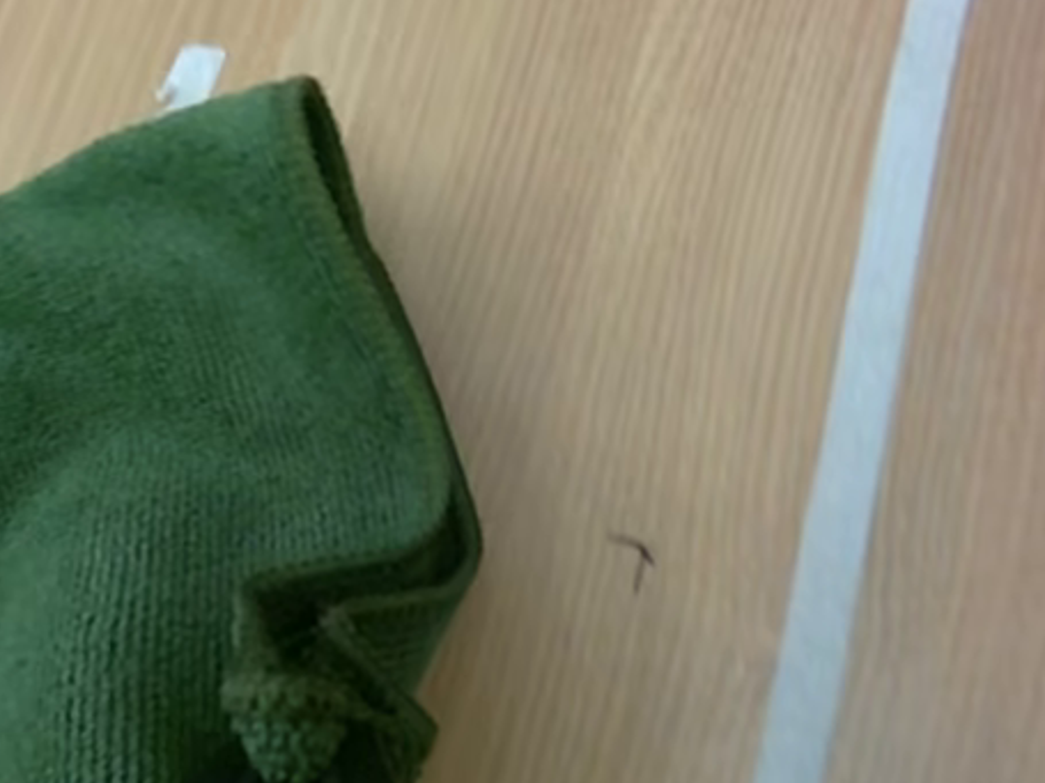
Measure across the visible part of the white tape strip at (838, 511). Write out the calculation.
Actual size: about 1.2 cm
Edges: (810, 506), (870, 518)
Size in pixels = sqrt((870 - 810)^2 + (518 - 506)^2) = 61 px
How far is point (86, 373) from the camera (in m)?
0.182
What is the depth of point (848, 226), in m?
0.188
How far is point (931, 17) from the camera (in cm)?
19.5
